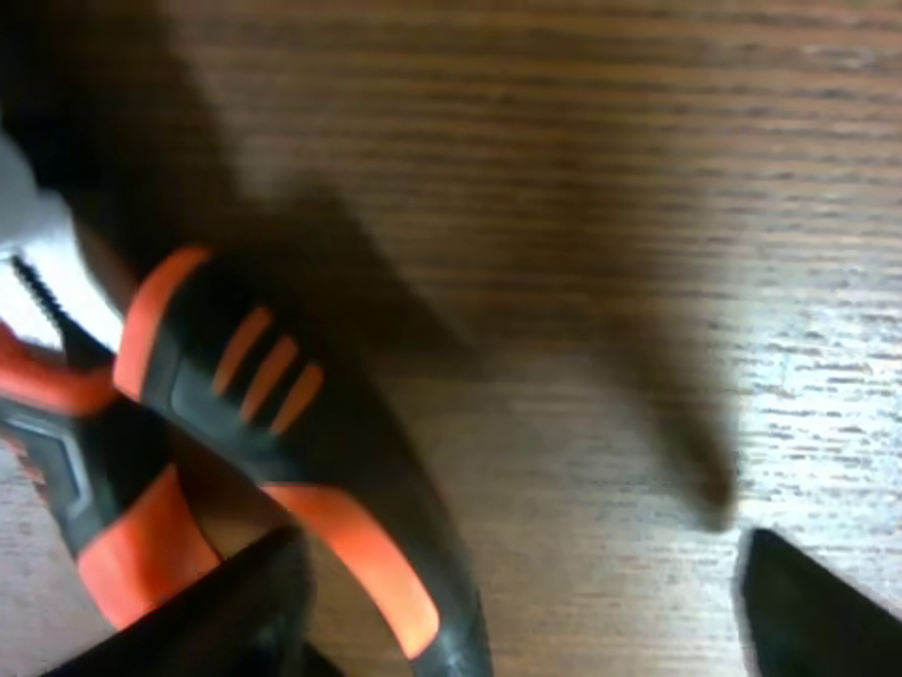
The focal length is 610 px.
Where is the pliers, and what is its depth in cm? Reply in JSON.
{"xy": [117, 356], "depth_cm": 7.4}
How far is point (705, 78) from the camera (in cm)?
7.4
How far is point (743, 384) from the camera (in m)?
0.092
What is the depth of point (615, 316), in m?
0.088
